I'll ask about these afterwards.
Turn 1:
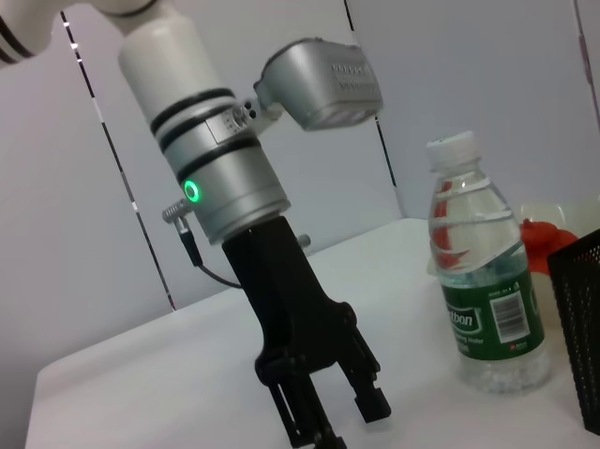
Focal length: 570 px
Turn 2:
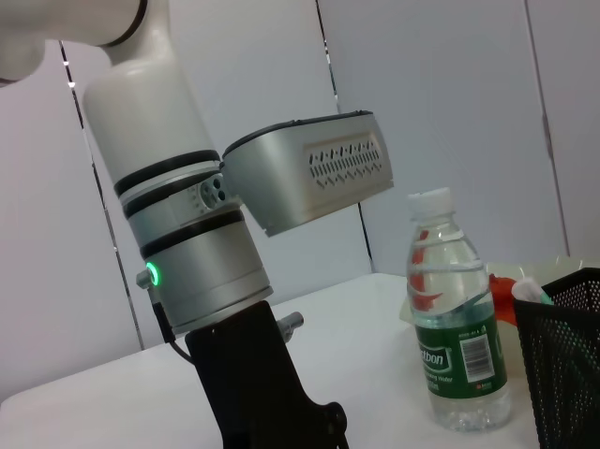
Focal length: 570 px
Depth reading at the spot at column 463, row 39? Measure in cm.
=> 69.1
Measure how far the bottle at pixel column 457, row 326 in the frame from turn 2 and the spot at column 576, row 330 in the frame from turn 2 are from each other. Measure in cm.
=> 10.2
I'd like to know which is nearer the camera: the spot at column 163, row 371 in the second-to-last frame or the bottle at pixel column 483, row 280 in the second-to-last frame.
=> bottle at pixel column 483, row 280 in the second-to-last frame
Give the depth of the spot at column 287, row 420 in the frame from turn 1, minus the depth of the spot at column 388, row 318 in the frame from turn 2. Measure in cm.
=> -40.0
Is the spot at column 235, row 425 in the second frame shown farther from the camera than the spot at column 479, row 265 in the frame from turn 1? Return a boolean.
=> False
